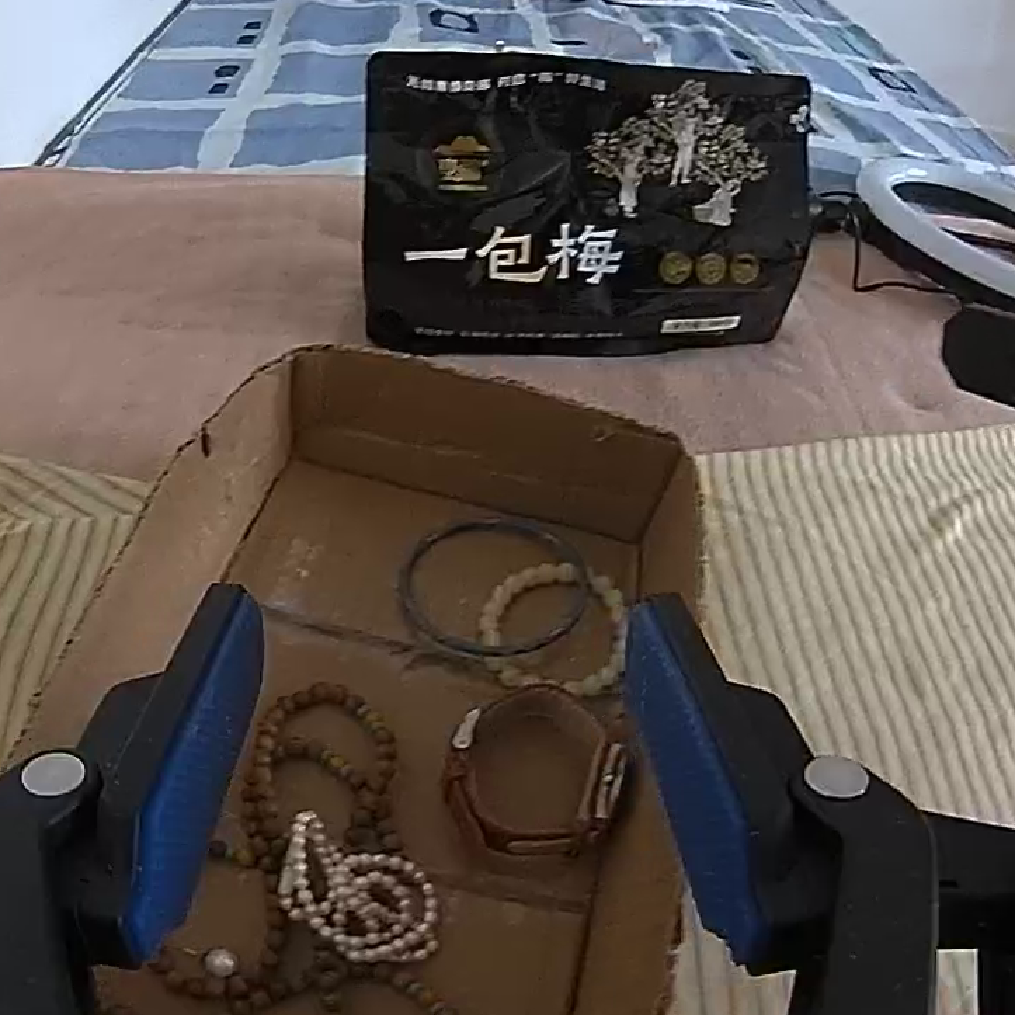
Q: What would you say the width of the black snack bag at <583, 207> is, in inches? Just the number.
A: 6.0
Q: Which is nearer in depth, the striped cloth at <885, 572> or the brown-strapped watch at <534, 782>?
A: brown-strapped watch
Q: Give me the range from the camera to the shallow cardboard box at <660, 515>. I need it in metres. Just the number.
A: 0.326
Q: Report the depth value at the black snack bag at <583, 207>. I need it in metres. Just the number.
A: 0.427
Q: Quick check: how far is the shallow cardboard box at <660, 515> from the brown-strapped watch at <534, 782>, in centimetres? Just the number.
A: 11.5
